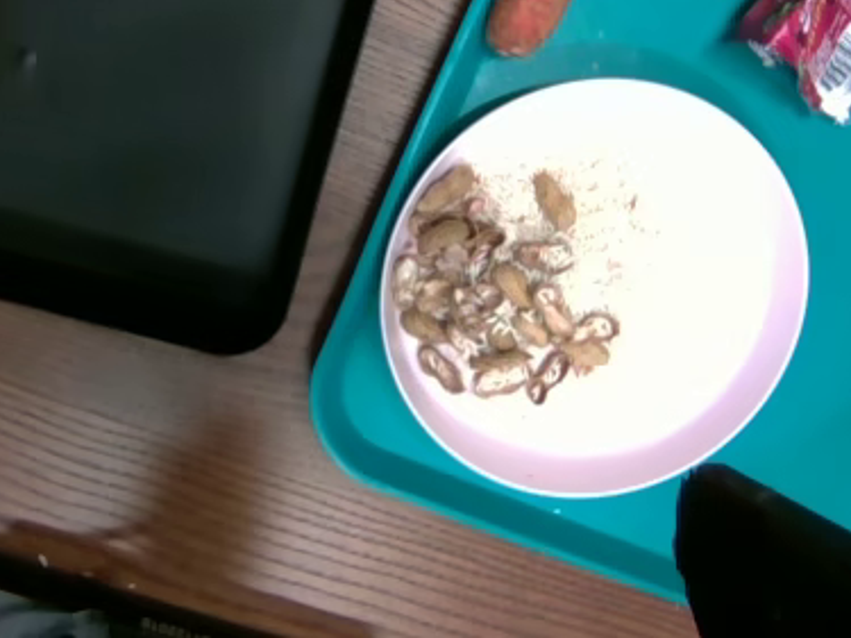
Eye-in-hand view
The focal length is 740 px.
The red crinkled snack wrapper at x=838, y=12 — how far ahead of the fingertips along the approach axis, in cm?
22.9 cm.

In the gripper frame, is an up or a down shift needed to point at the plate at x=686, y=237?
Down.

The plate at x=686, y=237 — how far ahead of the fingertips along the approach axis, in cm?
22.2 cm.

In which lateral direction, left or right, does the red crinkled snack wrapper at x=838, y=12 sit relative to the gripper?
Right.

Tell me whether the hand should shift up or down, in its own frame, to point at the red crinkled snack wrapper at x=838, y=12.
Up.

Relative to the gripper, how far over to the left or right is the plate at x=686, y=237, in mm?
159 mm right.

